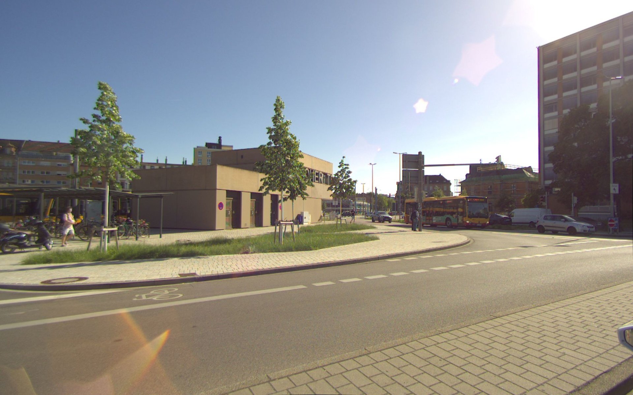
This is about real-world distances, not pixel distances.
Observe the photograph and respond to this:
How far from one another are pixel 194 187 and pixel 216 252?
564 inches

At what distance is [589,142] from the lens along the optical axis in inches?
1639

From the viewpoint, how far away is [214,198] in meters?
23.2

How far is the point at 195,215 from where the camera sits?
23.8 m

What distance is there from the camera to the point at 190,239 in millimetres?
16260

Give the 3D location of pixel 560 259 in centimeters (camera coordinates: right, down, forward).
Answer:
(685, 164, 918)

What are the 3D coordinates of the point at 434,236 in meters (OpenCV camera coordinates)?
(6.19, 1.88, 17.46)

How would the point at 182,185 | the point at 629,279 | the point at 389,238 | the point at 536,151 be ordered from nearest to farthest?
the point at 629,279
the point at 389,238
the point at 182,185
the point at 536,151

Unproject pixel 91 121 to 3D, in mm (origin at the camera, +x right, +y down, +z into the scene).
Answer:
(-7680, -2534, 10966)

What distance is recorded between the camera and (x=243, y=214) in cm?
2613

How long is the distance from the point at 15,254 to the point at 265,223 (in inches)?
745

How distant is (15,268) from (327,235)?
10910 mm

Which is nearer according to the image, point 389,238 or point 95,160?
point 95,160

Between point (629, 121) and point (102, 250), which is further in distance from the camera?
point (629, 121)

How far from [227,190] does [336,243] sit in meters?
13.5

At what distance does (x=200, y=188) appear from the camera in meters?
23.6

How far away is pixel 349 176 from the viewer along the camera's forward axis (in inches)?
1031

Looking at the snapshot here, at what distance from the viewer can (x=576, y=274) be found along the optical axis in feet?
23.5

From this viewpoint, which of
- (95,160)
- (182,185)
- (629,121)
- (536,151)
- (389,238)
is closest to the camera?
(95,160)

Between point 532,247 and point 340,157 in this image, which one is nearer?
point 532,247

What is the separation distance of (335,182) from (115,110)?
16896 millimetres

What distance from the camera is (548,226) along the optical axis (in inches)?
1012

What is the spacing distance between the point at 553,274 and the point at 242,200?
72.3 ft
